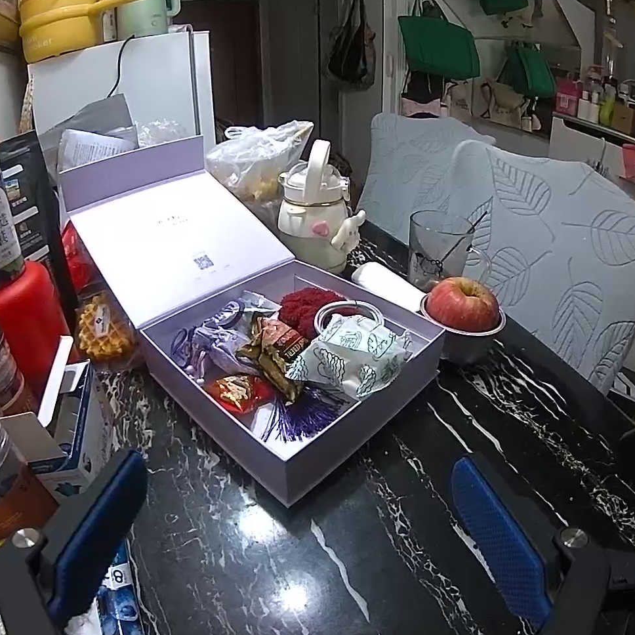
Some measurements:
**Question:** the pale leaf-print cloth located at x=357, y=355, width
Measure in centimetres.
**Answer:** 7.8 cm

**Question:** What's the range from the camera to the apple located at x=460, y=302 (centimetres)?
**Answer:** 37.9 cm

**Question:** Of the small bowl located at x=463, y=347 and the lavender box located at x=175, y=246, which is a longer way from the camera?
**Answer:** the lavender box

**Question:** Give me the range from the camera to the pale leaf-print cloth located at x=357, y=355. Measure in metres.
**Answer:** 0.318 m

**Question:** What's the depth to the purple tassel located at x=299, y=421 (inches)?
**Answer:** 14.0 in

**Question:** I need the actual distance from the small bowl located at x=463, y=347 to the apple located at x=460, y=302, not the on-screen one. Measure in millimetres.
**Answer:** 47 mm

